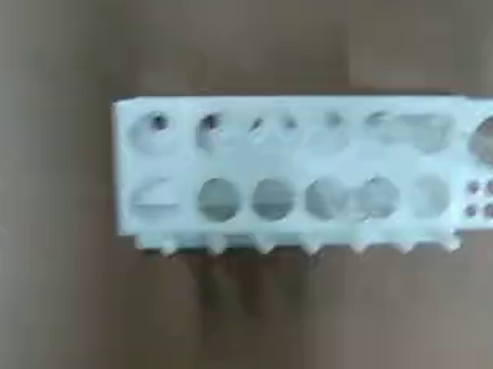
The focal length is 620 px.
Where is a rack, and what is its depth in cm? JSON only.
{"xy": [327, 167], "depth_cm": 31.2}
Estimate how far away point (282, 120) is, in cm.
30.5
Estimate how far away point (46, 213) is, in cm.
40.1
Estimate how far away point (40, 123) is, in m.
0.388
